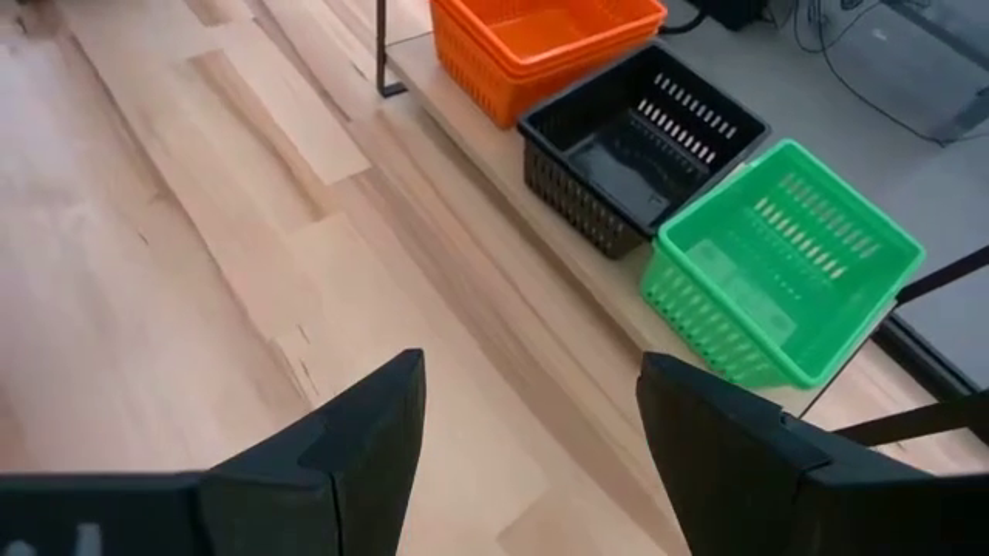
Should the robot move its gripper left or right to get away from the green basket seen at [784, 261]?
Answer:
Left
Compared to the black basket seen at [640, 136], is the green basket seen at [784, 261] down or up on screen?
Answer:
Down
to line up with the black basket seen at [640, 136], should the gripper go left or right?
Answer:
Right
